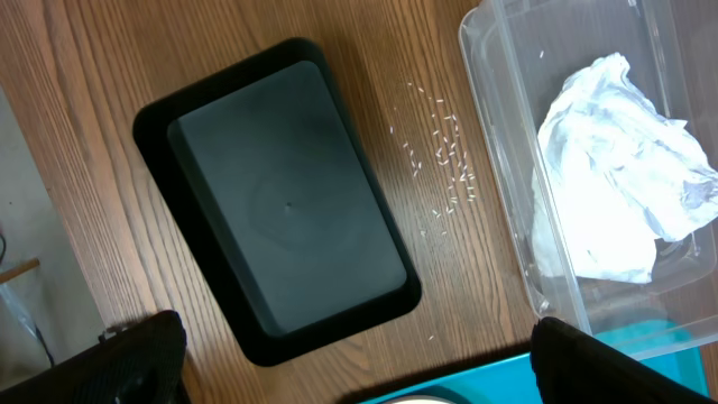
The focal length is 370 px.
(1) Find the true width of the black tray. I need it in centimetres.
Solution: Around 19.2 centimeters, I'd say.
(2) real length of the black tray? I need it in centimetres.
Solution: 28.7 centimeters.
